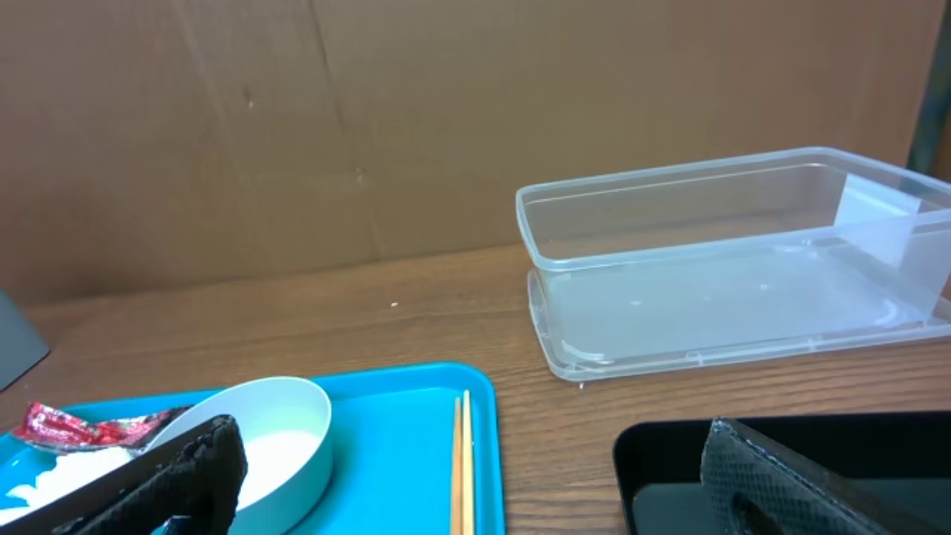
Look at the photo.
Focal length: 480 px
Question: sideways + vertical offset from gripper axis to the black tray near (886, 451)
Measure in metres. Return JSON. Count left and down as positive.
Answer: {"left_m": -0.221, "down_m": 0.125}

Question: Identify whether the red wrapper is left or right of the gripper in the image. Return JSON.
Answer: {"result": "left"}

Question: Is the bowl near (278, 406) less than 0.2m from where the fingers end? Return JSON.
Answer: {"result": false}

